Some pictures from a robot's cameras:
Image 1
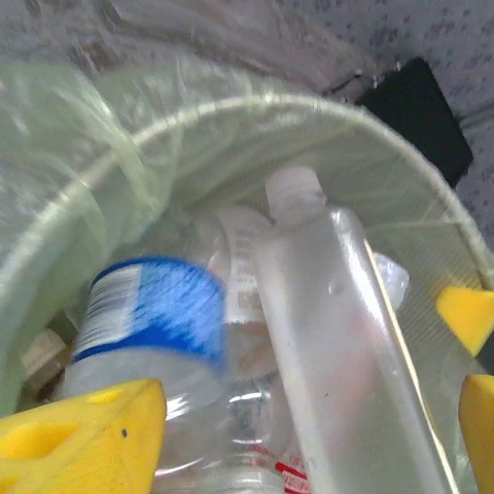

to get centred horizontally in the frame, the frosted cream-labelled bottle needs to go left.
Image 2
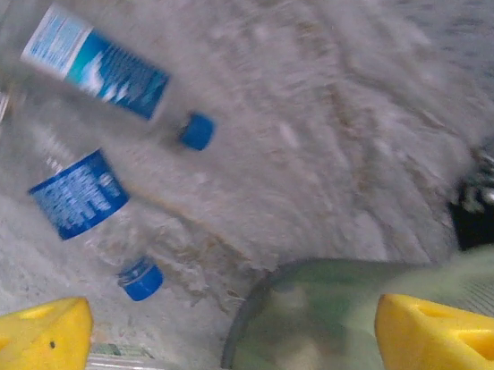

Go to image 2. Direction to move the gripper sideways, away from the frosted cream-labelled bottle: right.
